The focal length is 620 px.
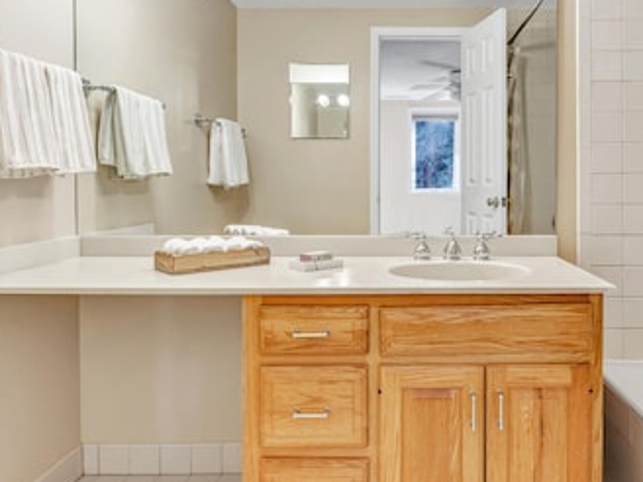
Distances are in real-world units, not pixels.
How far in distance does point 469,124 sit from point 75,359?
1708 millimetres

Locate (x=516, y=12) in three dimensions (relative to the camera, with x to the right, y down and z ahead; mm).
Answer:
(712, -837, 2129)

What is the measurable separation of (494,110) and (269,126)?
32.9 inches

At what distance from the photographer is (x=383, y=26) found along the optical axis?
220cm

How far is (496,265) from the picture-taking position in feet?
6.61

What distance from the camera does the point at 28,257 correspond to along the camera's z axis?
215 centimetres

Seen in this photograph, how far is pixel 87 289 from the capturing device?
1.77 m

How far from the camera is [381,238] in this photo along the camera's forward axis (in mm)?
2296

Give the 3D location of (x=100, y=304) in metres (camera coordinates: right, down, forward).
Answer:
(-0.80, 0.23, 2.51)

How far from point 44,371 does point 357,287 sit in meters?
1.23

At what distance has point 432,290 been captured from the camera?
5.35ft

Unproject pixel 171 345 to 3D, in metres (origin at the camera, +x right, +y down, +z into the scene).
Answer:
(-0.54, 0.39, 2.49)

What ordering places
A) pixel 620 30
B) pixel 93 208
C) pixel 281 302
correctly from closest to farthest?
pixel 281 302 → pixel 620 30 → pixel 93 208

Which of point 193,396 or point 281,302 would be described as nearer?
point 281,302

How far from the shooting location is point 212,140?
236cm

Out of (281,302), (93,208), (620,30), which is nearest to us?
(281,302)

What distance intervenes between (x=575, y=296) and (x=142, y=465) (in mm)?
1759

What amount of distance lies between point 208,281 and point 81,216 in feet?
2.84

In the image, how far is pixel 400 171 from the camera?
2.26 metres

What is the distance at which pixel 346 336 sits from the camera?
1707 mm

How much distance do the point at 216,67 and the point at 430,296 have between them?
1.25 meters
